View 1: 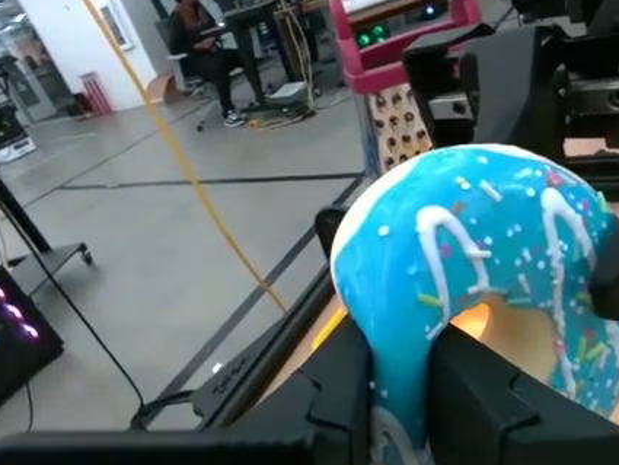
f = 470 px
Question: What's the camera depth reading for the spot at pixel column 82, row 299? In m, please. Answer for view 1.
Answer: About 2.59 m.

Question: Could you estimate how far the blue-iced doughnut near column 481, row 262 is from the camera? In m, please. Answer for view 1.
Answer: About 0.08 m.

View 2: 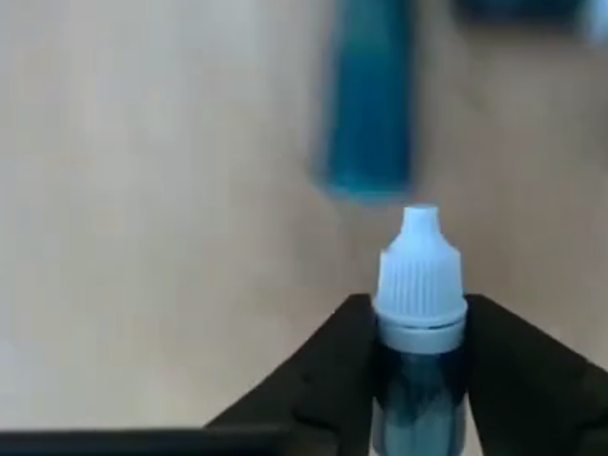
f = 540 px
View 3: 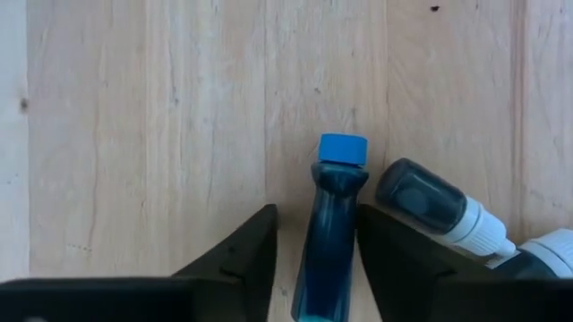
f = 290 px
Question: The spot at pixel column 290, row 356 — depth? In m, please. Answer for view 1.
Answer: About 0.42 m.

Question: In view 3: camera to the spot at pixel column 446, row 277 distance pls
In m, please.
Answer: About 0.06 m.

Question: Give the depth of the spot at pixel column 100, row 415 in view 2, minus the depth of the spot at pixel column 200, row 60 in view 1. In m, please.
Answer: -4.36 m.

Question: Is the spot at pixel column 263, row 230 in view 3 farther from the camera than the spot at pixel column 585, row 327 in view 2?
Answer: No.

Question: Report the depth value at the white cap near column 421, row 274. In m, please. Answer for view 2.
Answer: About 0.09 m.

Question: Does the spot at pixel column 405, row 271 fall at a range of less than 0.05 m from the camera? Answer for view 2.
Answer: No.

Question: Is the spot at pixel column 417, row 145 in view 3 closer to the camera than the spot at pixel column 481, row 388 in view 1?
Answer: No.

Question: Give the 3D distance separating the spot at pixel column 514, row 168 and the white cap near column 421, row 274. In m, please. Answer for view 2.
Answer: About 0.03 m.

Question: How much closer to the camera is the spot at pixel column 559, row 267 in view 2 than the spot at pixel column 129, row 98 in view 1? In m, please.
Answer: 5.97 m.

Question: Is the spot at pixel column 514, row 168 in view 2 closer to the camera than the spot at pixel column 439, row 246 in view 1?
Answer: No.

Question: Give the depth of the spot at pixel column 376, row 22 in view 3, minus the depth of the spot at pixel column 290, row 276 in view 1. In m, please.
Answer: -2.02 m.

